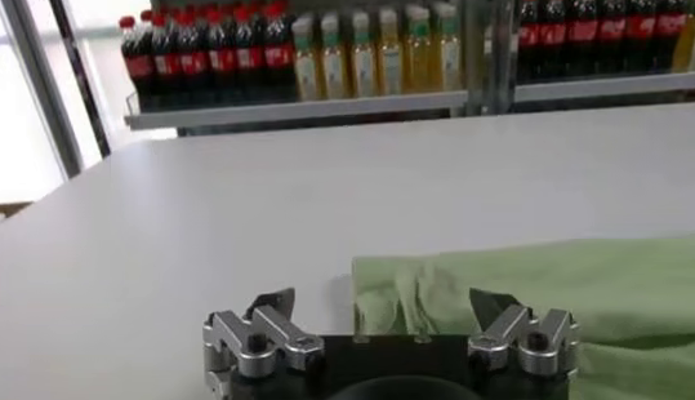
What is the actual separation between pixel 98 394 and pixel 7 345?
93 millimetres

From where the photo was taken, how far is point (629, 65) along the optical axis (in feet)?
3.415

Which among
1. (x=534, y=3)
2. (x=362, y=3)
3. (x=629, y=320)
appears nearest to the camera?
(x=629, y=320)

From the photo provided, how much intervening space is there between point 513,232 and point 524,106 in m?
1.024

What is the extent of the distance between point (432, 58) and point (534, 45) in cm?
25.0

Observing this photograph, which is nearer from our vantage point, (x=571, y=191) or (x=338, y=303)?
(x=338, y=303)

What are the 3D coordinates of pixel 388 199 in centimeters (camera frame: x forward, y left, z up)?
(41.7, -4.1, 0.1)

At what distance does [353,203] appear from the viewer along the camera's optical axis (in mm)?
416

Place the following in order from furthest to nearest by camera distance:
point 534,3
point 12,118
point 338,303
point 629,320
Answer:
point 12,118
point 534,3
point 338,303
point 629,320

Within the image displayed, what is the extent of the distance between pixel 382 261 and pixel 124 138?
1.813 metres

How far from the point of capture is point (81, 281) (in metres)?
0.337

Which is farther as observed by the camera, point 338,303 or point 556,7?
point 556,7

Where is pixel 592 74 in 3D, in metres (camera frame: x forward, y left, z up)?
(1.052, -0.622, 0.318)

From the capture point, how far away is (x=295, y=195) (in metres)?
0.440

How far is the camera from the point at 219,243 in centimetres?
37.1

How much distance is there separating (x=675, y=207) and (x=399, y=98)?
758mm

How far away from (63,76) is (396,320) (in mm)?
2015

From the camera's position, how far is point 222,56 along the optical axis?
3.434 feet

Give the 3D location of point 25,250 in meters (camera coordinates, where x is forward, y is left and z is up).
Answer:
(0.384, 0.288, -0.045)

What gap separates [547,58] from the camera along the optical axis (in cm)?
103.8

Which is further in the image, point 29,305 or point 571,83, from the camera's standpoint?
point 571,83

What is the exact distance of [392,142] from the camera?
0.551 metres

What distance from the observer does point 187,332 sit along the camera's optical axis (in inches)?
10.95
